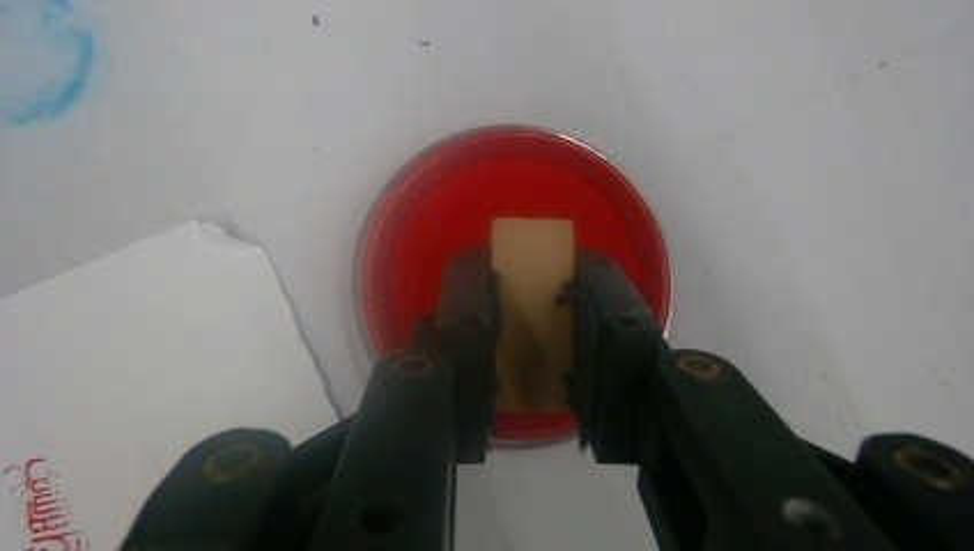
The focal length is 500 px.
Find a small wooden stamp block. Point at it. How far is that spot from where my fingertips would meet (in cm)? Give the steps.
Where the fingertips would meet: at (525, 304), depth ≈ 11.2 cm
Small wooden stamp block: at (531, 295), depth ≈ 9.3 cm
Ahead = object depth − fingertip depth = 9.3 − 11.2 = -1.9 cm
Right of the fingertips ≈ 0.0 cm
Down from the fingertips ≈ -0.3 cm
Distance = √(ahead² + right² + down²) = √((-1.9)² + 0.0² + (-0.3)²) = 1.9 cm
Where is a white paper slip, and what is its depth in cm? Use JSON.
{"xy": [138, 379], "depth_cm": 12.3}
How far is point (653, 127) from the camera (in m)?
0.146
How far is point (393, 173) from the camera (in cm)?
13.6
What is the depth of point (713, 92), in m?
0.150
